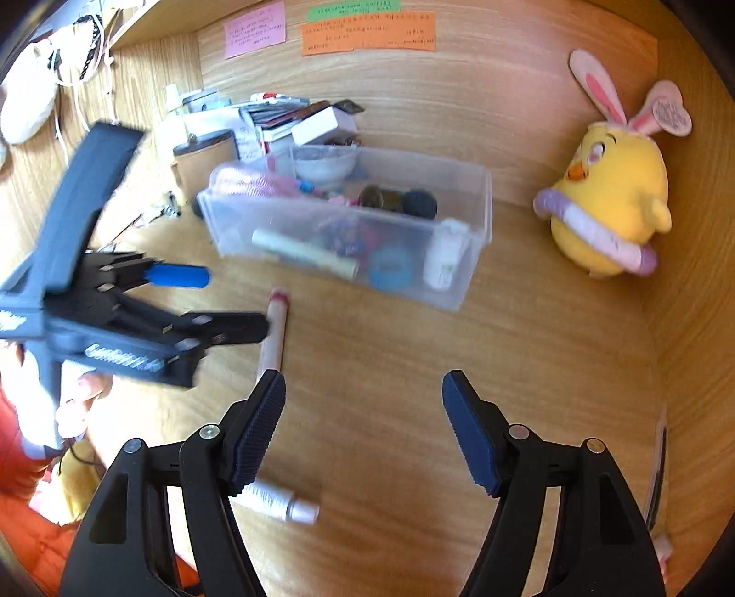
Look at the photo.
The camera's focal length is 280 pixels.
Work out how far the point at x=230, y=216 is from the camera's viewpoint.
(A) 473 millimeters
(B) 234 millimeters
(B)
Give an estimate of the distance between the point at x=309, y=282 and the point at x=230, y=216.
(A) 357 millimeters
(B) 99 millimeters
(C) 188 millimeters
(B)
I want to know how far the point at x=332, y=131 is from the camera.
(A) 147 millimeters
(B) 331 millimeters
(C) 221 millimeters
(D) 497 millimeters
(B)
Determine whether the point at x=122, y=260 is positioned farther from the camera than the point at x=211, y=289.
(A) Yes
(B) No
(B)
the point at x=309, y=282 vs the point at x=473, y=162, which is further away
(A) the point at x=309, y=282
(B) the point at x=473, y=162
(B)
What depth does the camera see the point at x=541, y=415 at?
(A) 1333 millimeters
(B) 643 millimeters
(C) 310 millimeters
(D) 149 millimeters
(D)
